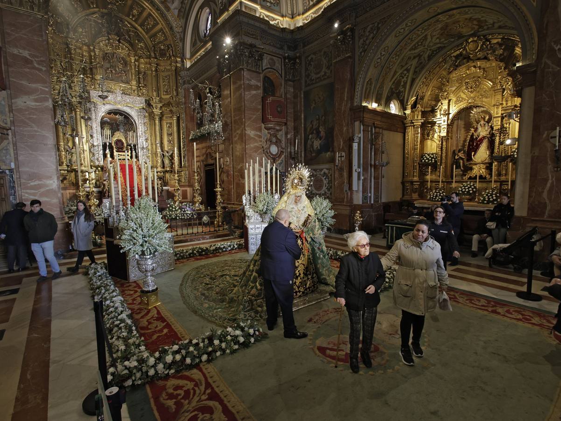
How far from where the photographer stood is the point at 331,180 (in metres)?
12.3

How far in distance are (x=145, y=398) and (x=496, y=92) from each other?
13.8 meters

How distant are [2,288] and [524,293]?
10404 mm

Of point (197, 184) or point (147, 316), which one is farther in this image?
point (197, 184)

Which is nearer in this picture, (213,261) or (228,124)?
(213,261)

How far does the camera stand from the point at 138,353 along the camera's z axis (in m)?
3.53

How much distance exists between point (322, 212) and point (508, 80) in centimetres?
854

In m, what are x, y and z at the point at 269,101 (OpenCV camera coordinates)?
(-0.46, -4.83, 12.88)

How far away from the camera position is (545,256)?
680cm

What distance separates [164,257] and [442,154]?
1165cm

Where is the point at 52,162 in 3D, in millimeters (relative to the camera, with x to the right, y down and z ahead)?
(-6530, -1386, 8447)

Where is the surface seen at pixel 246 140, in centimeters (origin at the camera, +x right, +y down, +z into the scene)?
(-147, -305, 1266)

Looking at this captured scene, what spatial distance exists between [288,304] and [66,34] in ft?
61.8

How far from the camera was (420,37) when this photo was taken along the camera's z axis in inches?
411

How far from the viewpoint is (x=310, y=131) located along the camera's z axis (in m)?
13.2

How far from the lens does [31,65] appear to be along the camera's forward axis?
808 cm

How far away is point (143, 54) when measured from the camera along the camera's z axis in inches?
688

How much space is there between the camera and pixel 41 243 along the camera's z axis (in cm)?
670

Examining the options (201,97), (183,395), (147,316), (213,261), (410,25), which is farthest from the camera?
(201,97)

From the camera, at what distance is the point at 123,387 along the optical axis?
10.1ft

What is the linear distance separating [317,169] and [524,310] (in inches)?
361

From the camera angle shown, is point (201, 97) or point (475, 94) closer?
point (475, 94)

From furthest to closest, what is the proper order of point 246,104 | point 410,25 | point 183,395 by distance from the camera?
point 246,104, point 410,25, point 183,395
